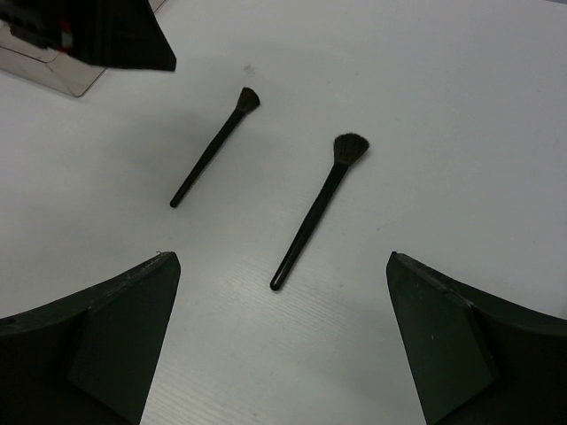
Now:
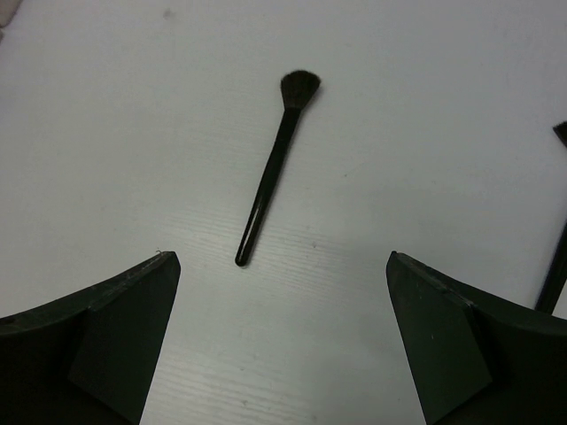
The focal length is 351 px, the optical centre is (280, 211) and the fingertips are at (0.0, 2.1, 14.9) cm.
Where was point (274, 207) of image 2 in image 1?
[311, 245]
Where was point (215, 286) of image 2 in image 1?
[248, 304]
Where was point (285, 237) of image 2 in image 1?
[317, 273]
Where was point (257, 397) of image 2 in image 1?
[269, 413]
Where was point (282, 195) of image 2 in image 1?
[320, 236]
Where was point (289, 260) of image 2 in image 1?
[317, 294]
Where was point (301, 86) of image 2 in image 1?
[352, 146]
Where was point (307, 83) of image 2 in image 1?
[358, 145]
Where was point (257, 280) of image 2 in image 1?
[285, 305]
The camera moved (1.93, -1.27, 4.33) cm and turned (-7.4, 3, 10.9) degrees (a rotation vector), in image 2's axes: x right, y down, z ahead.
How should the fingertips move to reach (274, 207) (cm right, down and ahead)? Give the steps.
In image 1: (311, 245)
Lens distortion: small
Corrected for the turn = (311, 245) rotated by (7.4, -3, -10.9) degrees = (294, 195)
Disparity in x = 294 − 274 = 20 px
Pixels from centre = 294 − 280 = 14 px
Depth = (focal length × move right − pixels from centre × move ahead) ÷ disparity = (351 × 1.93 − 14 × 4.33) ÷ 20 = (677.43 − 60.62) ÷ 20 = 616.81 ÷ 20 = 30.8 cm
Right of the camera = (x − centre x) × depth ÷ focal length = (274 − 280) × 30.8 ÷ 351 = -0.5 cm
Down from the camera = (y − centre y) × depth ÷ focal length = (207 − 211) × 30.8 ÷ 351 = -0.4 cm
Offset = (right, down, depth) − fingertips = (-0.5, -0.4, 30.8) − (0.0, 2.1, 14.9) = (-0.5, -2.5, 15.9) cm
Between the fingers? no
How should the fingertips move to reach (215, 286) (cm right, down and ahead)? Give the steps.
In image 1: (248, 304)
Lens distortion: small
Corrected for the turn = (248, 304) rotated by (7.4, -3, -10.9) degrees = (244, 263)
Disparity in x = 244 − 215 = 29 px
Pixels from centre = 244 − 280 = -36 px
Depth = (focal length × move right − pixels from centre × move ahead) ÷ disparity = (351 × 1.93 − (-36) × 4.33) ÷ 29 = (677.43 − (-155.88)) ÷ 29 = 833.31 ÷ 29 = 28.7 cm
Right of the camera = (x − centre x) × depth ÷ focal length = (215 − 280) × 28.7 ÷ 351 = -5.3 cm
Down from the camera = (y − centre y) × depth ÷ focal length = (286 − 211) × 28.7 ÷ 351 = 6.1 cm
Offset = (right, down, depth) − fingertips = (-5.3, 6.1, 28.7) − (0.0, 2.1, 14.9) = (-5.3, 4.0, 13.8) cm
Between the fingers? no
